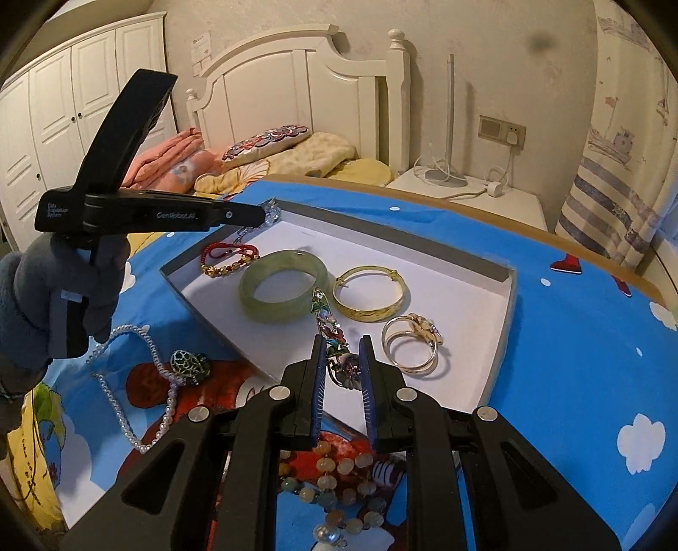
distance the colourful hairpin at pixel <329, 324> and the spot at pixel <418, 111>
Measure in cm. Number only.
98.2
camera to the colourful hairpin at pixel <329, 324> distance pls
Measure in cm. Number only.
14.6
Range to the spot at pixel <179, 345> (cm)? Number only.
18.9
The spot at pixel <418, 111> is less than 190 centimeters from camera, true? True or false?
True
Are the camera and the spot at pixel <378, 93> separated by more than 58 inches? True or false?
False
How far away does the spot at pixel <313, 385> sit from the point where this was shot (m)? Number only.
0.084
